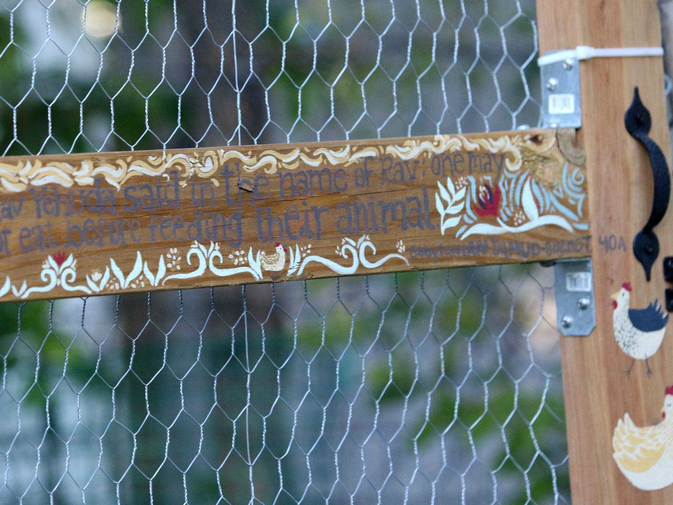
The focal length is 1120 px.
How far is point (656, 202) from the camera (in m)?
0.775
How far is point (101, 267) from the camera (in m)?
0.690
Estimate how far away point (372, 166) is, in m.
0.732
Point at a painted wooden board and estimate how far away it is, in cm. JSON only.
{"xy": [256, 212], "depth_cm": 71.5}
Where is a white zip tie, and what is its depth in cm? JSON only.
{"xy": [597, 53], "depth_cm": 77.9}
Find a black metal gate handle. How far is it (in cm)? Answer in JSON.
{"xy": [659, 183], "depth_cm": 77.4}
